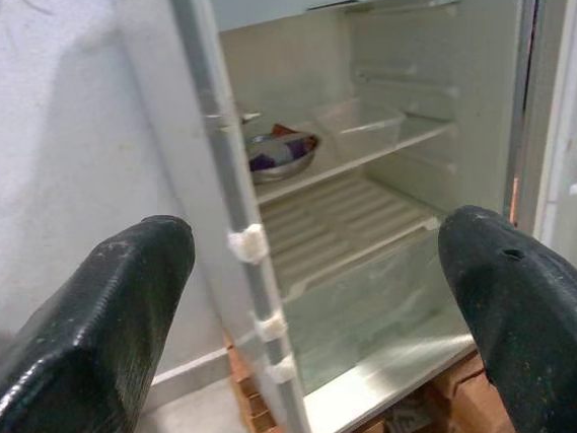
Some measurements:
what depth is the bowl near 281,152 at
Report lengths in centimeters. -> Its depth is about 57.7 centimeters.
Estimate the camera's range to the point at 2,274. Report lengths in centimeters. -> Roughly 75.7 centimeters from the viewpoint.
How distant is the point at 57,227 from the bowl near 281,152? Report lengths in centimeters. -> Best guess: 47.2 centimeters.
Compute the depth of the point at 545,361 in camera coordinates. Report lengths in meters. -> Looks like 0.064 meters.
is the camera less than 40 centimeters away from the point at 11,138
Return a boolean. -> false
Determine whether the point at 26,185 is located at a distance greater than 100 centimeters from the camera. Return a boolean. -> false
